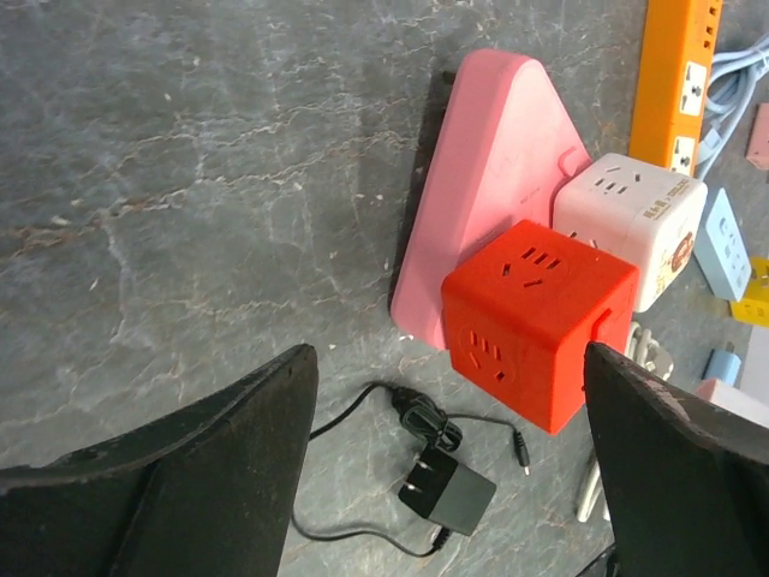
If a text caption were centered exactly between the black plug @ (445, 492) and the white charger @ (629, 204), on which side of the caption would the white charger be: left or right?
right
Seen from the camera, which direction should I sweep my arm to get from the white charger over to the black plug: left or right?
left
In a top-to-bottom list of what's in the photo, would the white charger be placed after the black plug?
no
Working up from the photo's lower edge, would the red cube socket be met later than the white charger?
no
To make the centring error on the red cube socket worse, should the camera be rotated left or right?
left
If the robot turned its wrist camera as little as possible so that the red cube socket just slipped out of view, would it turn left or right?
left
